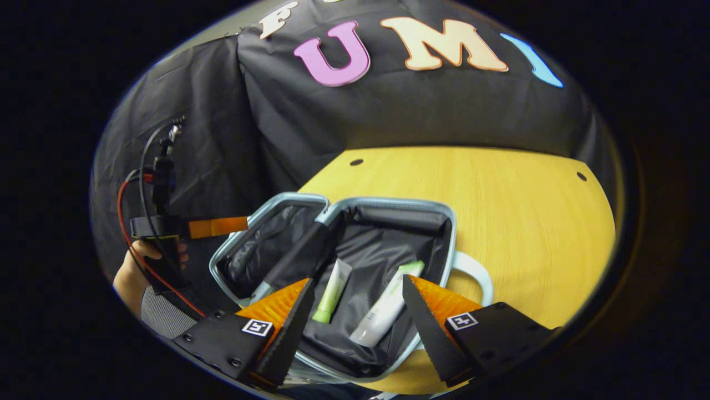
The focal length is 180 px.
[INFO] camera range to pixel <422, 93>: 45.9 centimeters
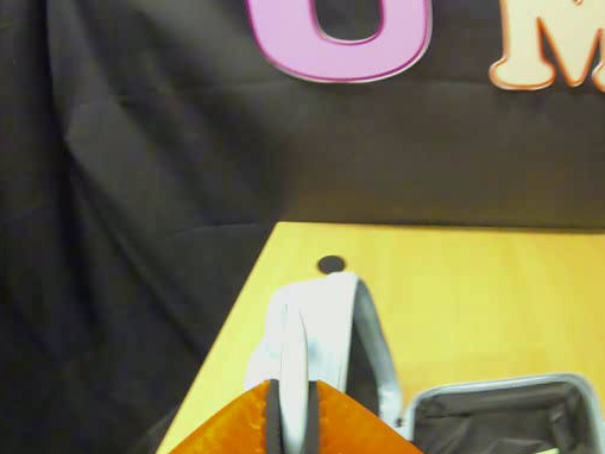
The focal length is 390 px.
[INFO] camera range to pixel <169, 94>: 62.0 centimeters
